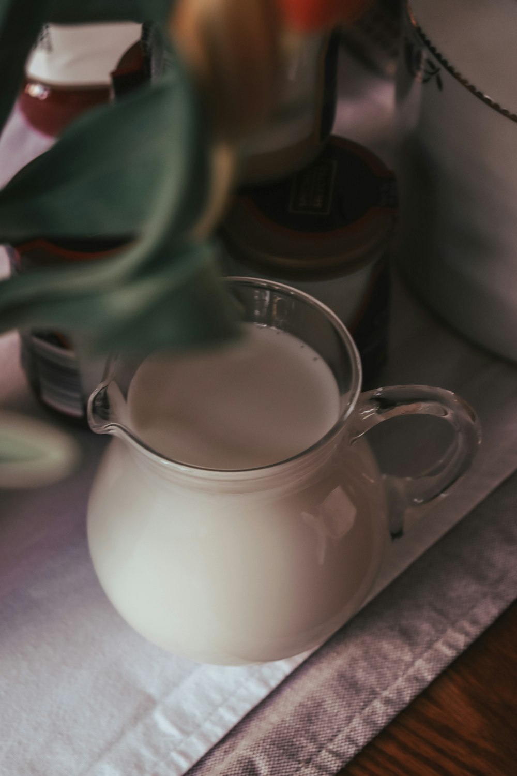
Tell me how far it is between the pitcher handle at (443, 466) and the pitcher rim at (269, 466). I need it in centimeters.
Answer:
about 10.8 cm
please estimate depth for the pitcher handle
I need it in centimeters.
Answer:
about 45.9 cm
How far is the glass jar at (324, 239) from where the picture was taken? I need it in centimeters.
Answer:
about 45.9 cm
Depth reading at the pitcher rim? I need it in centimeters.
Answer:
about 37.4 cm
Compute the depth of pixel (356, 69) in camera coordinates. I need it in centimeters.
Answer:
about 64.2 cm
quick q: pixel (199, 438) under 70 cm from the cam?
Answer:
yes
Depth estimate for pixel (27, 16), please. I need it in centimeters.
Answer:
about 26.8 cm
